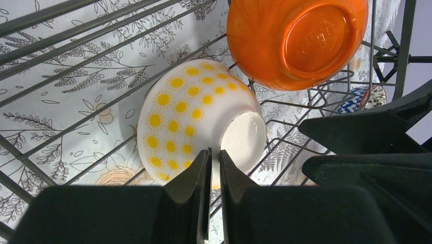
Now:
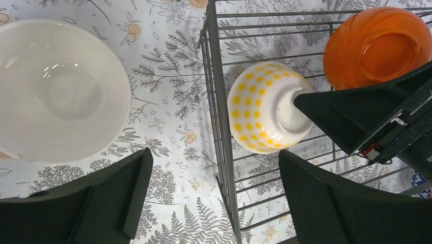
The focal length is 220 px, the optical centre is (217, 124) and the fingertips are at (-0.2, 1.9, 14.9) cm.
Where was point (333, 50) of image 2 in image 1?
[239, 29]
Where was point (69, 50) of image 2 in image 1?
out of view
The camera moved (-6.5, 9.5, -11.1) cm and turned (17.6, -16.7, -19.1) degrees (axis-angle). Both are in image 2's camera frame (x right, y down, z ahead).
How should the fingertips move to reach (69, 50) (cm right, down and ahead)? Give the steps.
Match in image 1: out of view, so can't triangulate
Depth by eye ~ 21.9 cm
Right of the camera ~ -14.9 cm
Down from the camera ~ -7.5 cm
From the fingertips = (right, down, depth) - fingertips = (-14.9, -7.5, 21.9) - (-0.2, 1.9, 14.9) = (-14.7, -9.4, 7.0) cm
Between the fingers? no
